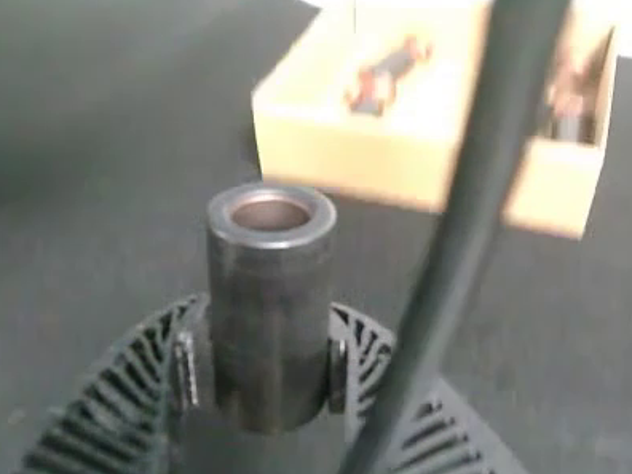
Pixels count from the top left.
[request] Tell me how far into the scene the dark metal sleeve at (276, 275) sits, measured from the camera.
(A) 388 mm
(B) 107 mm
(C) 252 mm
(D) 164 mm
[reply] B
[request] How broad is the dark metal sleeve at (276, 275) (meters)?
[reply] 0.018 m.
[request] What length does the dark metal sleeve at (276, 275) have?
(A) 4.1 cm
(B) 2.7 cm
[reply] A
